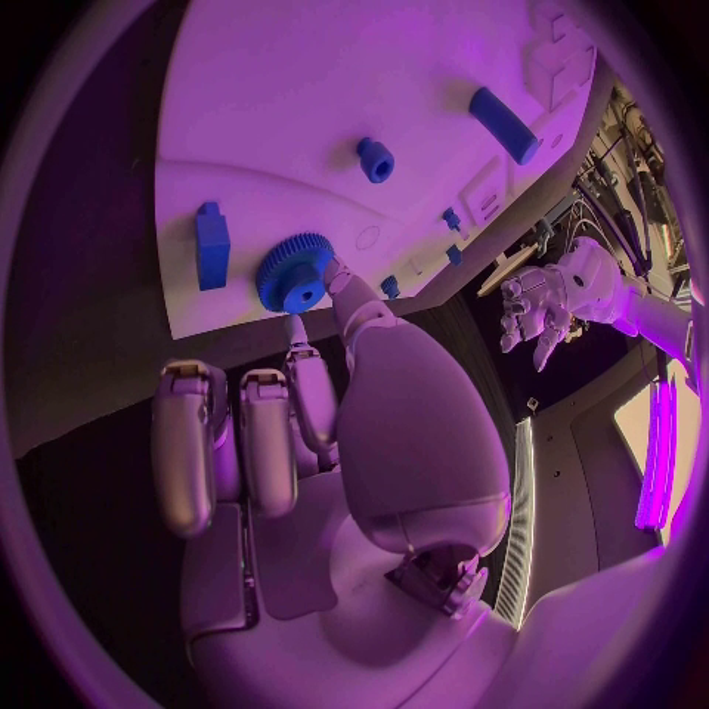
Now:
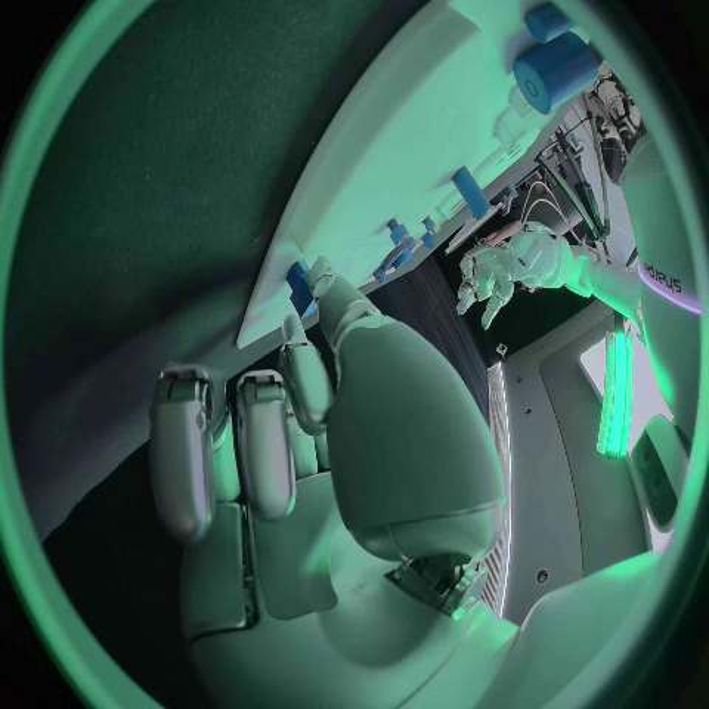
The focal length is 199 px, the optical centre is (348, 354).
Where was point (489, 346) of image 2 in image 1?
[519, 400]
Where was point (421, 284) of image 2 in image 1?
[451, 328]
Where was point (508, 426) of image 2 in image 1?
[535, 488]
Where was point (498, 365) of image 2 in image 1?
[528, 421]
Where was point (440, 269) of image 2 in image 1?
[471, 313]
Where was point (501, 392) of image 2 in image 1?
[529, 451]
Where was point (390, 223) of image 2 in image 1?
[361, 148]
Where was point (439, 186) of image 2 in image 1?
[449, 115]
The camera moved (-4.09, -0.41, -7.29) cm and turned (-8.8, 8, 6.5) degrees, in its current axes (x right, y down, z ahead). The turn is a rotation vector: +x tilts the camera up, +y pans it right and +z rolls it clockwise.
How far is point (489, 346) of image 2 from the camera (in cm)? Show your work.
In image 1: (519, 400)
Lens distortion: too large to triangulate
Depth ≈ 249.7 cm
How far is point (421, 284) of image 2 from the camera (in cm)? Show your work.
In image 1: (451, 328)
Lens distortion: too large to triangulate
Depth ≈ 172.9 cm
